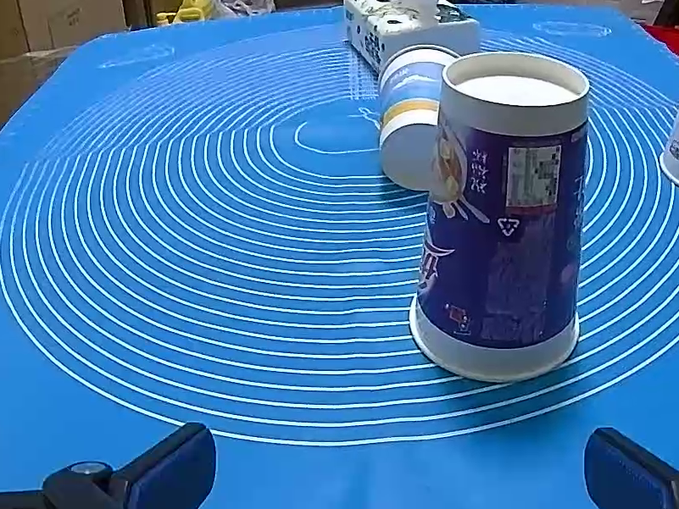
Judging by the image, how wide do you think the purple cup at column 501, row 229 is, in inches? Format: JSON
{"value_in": 2.4}
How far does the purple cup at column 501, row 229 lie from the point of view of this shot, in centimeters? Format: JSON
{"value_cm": 23.2}
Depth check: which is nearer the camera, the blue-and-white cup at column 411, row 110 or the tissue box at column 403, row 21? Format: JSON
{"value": "blue-and-white cup"}
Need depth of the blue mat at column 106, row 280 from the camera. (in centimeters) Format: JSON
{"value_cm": 33.0}
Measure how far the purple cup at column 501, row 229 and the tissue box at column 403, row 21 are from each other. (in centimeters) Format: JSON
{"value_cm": 33.9}
